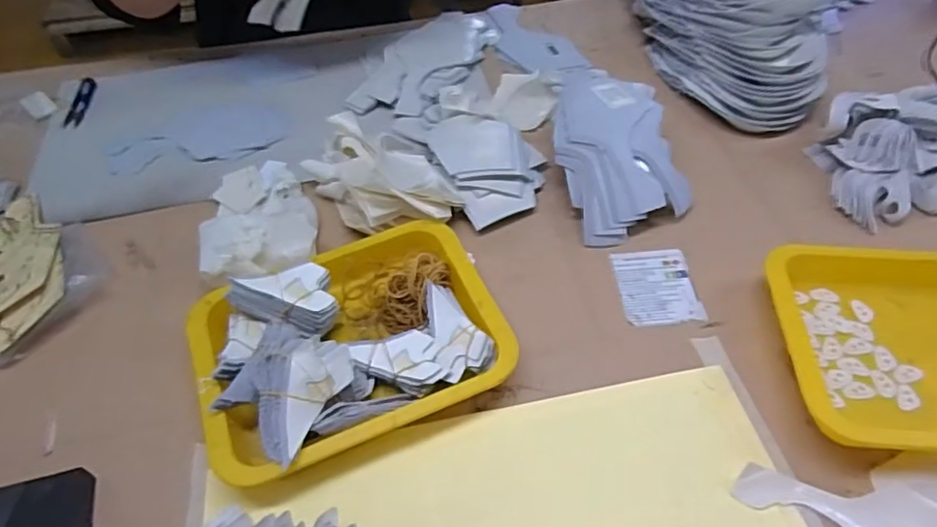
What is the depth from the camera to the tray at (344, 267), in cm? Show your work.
Edges: (201, 426), (506, 318)
Actual size parallel to the image plane ≈ 28.2 cm
Size in the image = √((506 - 201)² + (426 - 318)²) = 324 px
Focal length ≈ 610 px
Distance from the camera = focal length · actual size / size in the image = 610 · 28.2 / 324 = 53.1 cm
